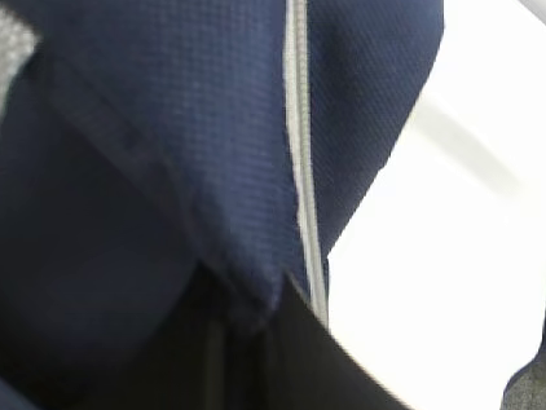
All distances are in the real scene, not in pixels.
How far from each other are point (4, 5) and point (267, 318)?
0.063 m

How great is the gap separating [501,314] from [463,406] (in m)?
0.081

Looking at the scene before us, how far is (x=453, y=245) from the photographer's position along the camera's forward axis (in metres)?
0.462

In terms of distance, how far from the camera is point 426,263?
440mm

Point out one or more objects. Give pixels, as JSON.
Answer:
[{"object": "zipper", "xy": [298, 98]}]

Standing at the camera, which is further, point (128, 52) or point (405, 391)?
point (405, 391)

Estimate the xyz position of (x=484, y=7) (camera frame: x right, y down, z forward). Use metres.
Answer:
(0.212, -0.200, 0.646)

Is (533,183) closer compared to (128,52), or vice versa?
(128,52)

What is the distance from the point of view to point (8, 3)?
9.5 cm

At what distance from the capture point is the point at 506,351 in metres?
0.443

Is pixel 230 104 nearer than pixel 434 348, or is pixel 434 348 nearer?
pixel 230 104

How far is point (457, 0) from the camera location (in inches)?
24.57

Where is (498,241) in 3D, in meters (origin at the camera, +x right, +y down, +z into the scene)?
(0.166, 0.026, 0.490)

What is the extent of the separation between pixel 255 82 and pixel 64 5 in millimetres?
32

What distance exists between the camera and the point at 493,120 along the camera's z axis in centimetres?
56.0

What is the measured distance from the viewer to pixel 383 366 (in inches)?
15.10

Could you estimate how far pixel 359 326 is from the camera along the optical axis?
38.6 cm
